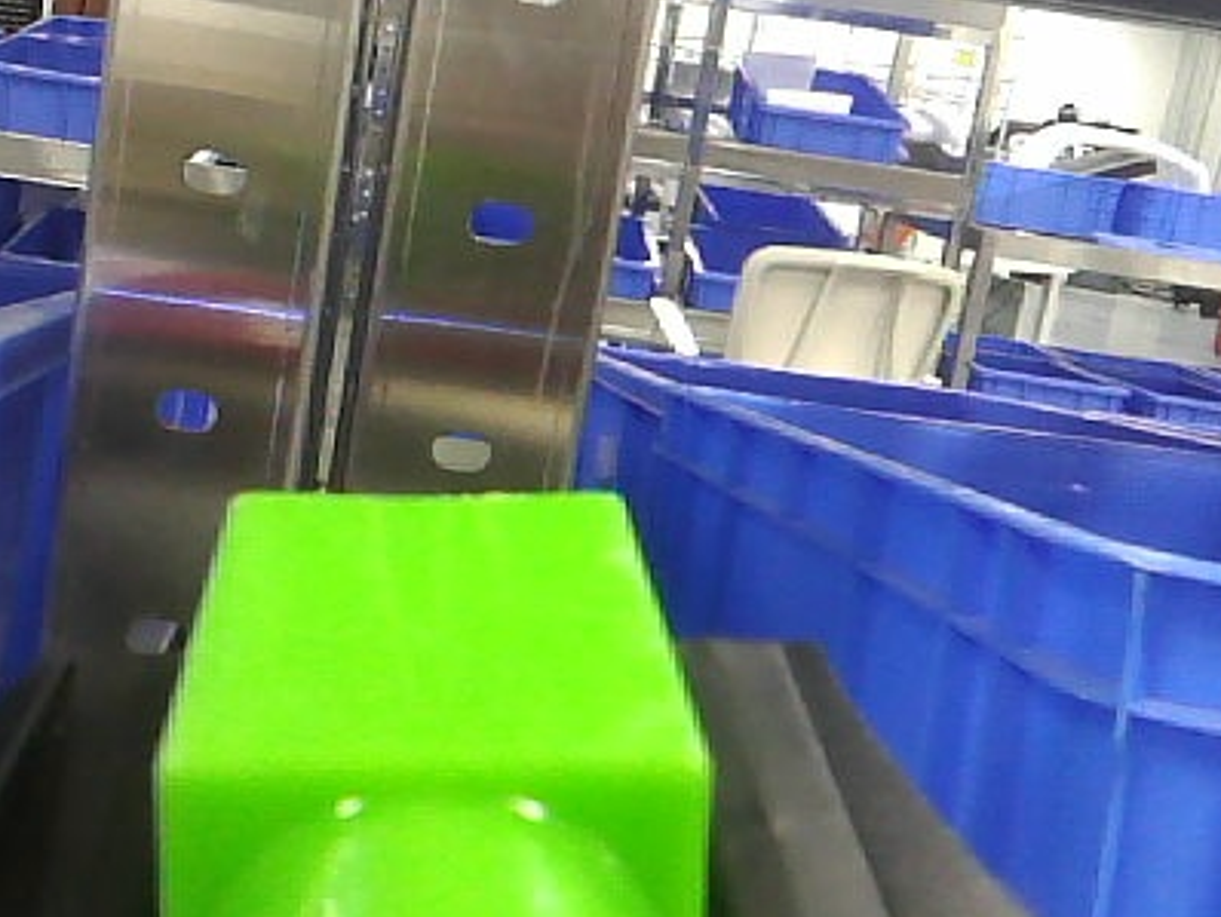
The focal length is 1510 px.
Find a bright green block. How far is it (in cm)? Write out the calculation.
Location: (440, 765)
Edges: (161, 806), (707, 806)
Apparent size = 707 - 161 = 546 px
True size ≈ 3.0 cm
Distance = focal length * true size / apparent size = 1510 * 3.0 / 546 = 8.3 cm
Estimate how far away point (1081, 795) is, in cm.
27.7
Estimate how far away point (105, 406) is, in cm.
29.3
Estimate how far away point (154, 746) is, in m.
0.102
